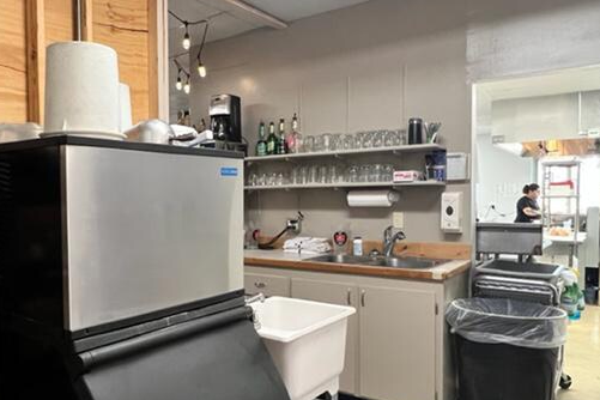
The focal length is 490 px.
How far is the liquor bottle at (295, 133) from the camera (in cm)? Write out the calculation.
Edge pixels: (293, 113), (295, 153)
Real size ≈ 33.0 cm
Size in pixels = √((295 - 293)² + (153 - 113)²) = 40 px
Depth = focal length · real size / size in pixels = 490 · 33.0 / 40 = 404.2 cm
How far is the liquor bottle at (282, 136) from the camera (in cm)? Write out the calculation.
Edge pixels: (282, 118), (282, 154)
Real size ≈ 30.6 cm
Size in pixels = 154 - 118 = 36 px
Depth = focal length · real size / size in pixels = 490 · 30.6 / 36 = 416.5 cm
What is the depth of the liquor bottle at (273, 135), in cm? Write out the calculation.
Edge pixels: (272, 120), (271, 154)
Real size ≈ 29.1 cm
Size in pixels = √((272 - 271)² + (154 - 120)²) = 34 px
Depth = focal length · real size / size in pixels = 490 · 29.1 / 34 = 419.4 cm
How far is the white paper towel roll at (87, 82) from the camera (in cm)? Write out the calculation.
Edge pixels: (82, 41), (82, 132)
Real size ≈ 26.5 cm
Size in pixels = 132 - 41 = 91 px
Depth = focal length · real size / size in pixels = 490 · 26.5 / 91 = 142.7 cm
